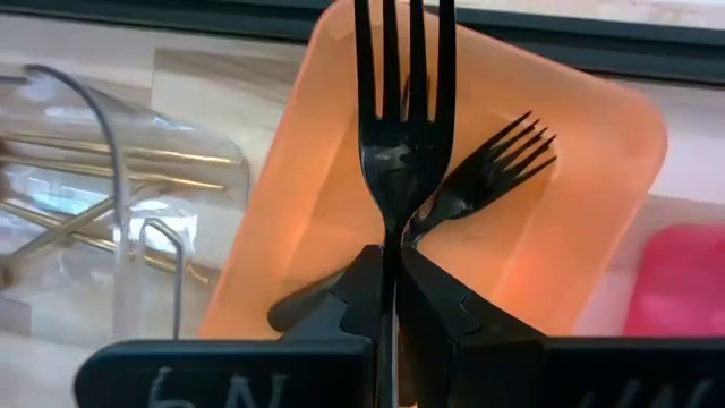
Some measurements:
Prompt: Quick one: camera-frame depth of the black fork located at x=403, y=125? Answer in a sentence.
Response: Along the camera's viewing axis, the black fork located at x=403, y=125 is 101 mm out.

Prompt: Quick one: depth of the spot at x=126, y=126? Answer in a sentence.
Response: Along the camera's viewing axis, the spot at x=126, y=126 is 225 mm out.

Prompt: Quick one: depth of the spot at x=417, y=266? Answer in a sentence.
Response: Along the camera's viewing axis, the spot at x=417, y=266 is 89 mm out.

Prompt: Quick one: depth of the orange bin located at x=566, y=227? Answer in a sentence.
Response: Along the camera's viewing axis, the orange bin located at x=566, y=227 is 183 mm out.

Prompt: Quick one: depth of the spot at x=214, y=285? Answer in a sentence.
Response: Along the camera's viewing axis, the spot at x=214, y=285 is 224 mm out.

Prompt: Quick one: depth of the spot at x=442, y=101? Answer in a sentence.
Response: Along the camera's viewing axis, the spot at x=442, y=101 is 100 mm out.

